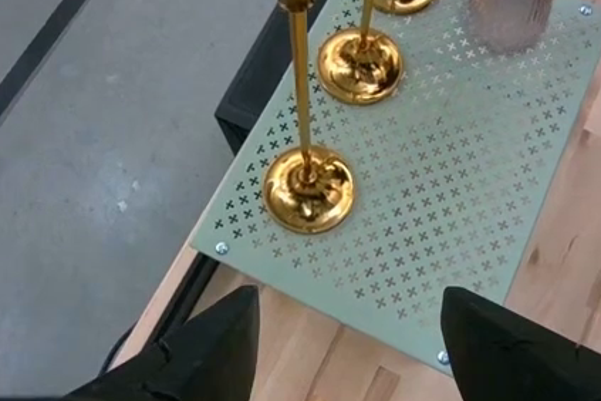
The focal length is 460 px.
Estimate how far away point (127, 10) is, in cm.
151.8
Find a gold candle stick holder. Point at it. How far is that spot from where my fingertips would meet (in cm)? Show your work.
Where the fingertips would meet: pixel (353, 305), depth ~ 11.0 cm
Gold candle stick holder: pixel (361, 64), depth ~ 34.9 cm
Ahead = object depth - fingertip depth = 34.9 - 11.0 = 23.9 cm
Right of the fingertips ~ 2.8 cm
Down from the fingertips ~ -14.1 cm
Distance = sqrt(ahead**2 + right**2 + down**2) = sqrt(23.9**2 + 2.8**2 + (-14.1)**2) = 27.9 cm
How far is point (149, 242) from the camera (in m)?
1.322
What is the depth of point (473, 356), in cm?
8.9
